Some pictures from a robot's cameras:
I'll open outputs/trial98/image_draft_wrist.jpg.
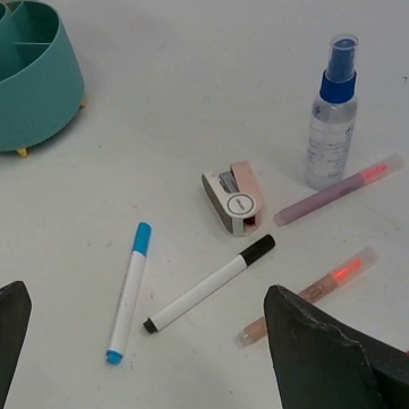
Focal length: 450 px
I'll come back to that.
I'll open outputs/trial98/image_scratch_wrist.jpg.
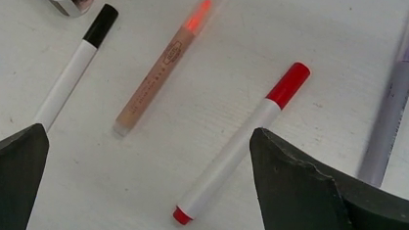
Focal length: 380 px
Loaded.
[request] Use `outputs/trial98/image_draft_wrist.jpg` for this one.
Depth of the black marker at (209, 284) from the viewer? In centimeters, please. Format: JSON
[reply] {"estimate_cm": 34.3}
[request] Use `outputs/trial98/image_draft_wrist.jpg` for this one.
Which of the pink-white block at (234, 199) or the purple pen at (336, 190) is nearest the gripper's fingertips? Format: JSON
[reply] {"estimate": "pink-white block"}
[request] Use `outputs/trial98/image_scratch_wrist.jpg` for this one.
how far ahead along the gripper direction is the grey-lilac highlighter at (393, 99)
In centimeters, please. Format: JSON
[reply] {"estimate_cm": 6.0}
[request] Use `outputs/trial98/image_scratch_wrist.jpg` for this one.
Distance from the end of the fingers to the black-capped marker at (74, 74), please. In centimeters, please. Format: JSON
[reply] {"estimate_cm": 13.0}
